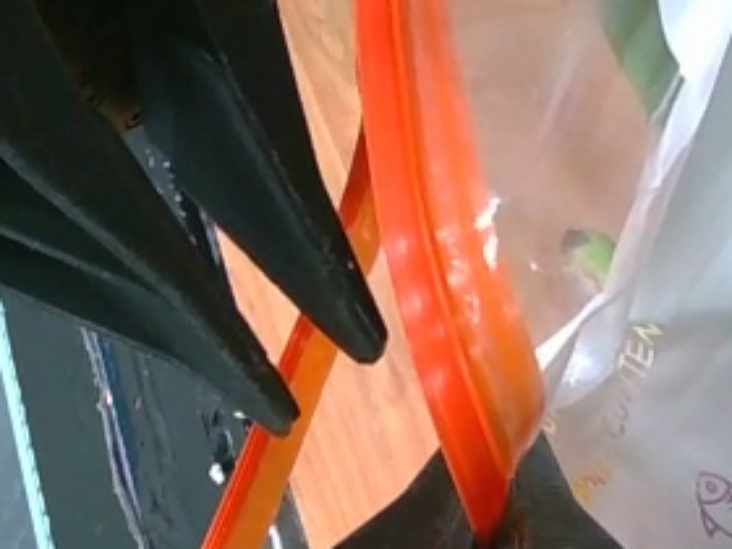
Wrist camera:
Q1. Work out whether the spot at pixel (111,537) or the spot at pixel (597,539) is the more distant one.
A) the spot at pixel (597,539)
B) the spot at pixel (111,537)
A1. B

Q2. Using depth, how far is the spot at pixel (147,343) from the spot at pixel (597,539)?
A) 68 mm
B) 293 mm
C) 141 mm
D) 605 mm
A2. C

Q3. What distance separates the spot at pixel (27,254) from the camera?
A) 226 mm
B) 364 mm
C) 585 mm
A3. A

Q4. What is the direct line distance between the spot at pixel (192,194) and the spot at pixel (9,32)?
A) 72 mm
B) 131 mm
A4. A

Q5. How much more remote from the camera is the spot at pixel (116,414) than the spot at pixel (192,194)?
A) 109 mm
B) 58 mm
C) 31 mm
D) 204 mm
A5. D

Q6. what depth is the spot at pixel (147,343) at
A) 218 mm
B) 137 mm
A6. A

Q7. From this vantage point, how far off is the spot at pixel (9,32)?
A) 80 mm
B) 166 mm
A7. B

